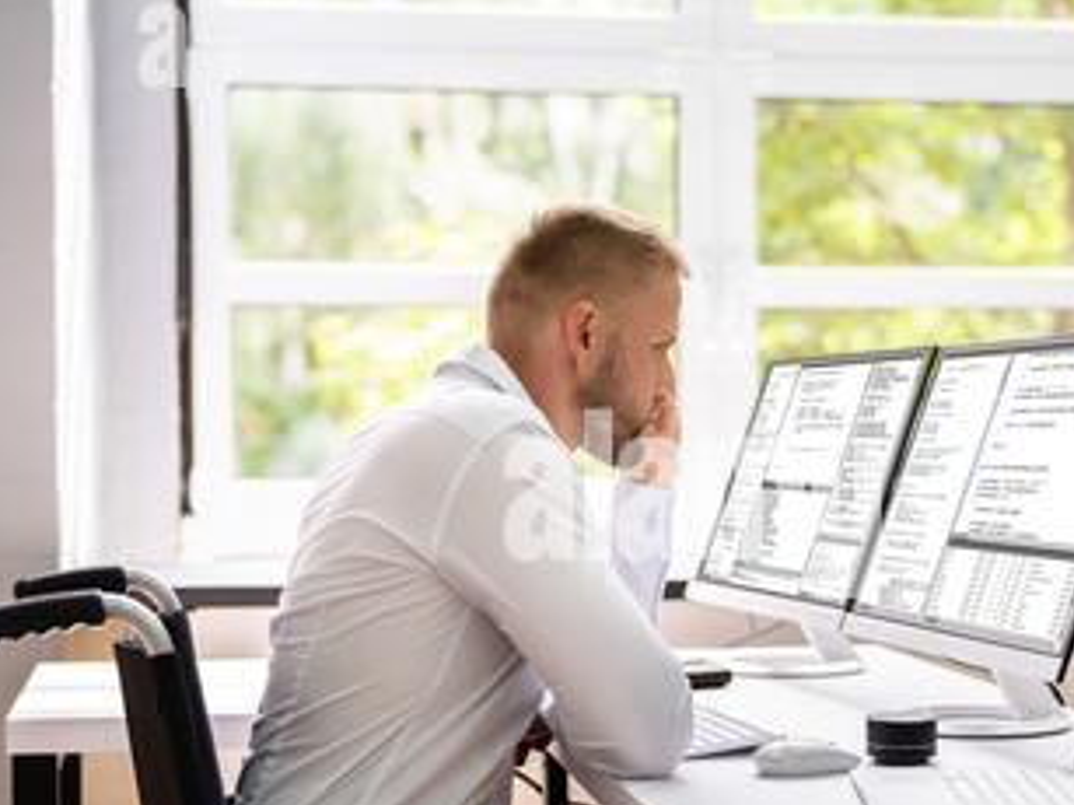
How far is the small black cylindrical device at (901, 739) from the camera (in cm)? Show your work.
Edge pixels: (865, 739), (937, 739)
True span: about 7.0 cm
Apparent span = 937 - 865 = 72 px
Focal length: about 2040 px
Distance = focal length * true span / apparent span = 2040 * 7.0 / 72 = 198.3 cm
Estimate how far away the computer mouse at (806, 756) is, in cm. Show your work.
Edge pixels: (752, 758), (860, 758)
True span: about 10.2 cm
Apparent span = 860 - 752 = 108 px
Distance = focal length * true span / apparent span = 2040 * 10.2 / 108 = 192.7 cm
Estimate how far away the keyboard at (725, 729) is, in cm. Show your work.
Edge pixels: (692, 719), (778, 736)
True span: about 9.0 cm
Apparent span = sqrt((778 - 692)^2 + (736 - 719)^2) = 88 px
Distance = focal length * true span / apparent span = 2040 * 9.0 / 88 = 208.6 cm
